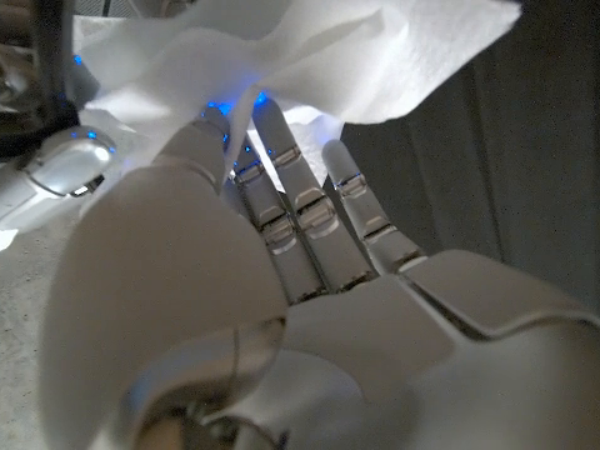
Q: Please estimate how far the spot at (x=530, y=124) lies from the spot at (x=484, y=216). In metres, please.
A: Roughly 0.129 m in a straight line.
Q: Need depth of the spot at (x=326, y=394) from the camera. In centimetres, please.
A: 5.3 cm, roughly.
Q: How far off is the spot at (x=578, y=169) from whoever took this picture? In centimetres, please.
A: About 38.5 cm from the camera.
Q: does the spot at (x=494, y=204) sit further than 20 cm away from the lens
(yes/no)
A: yes
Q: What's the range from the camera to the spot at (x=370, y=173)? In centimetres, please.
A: Estimated at 52.9 cm.
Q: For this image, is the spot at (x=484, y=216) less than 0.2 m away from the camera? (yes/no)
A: no
